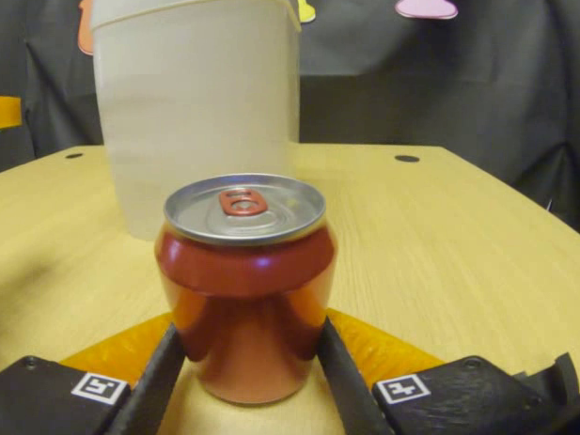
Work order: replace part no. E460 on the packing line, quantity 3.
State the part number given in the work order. The part number is E460.
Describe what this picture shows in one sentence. A red drink can sits between the fingers of a gripper on a light wooden table, with a white plastic container behind it and a dark cloth in the background.
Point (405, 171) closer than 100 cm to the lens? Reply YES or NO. YES.
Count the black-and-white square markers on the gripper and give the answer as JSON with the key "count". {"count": 2}
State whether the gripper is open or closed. Partly open, around a can
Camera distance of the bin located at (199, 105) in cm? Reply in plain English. From where the picture was taken, the bin located at (199, 105) is about 22.6 cm away.
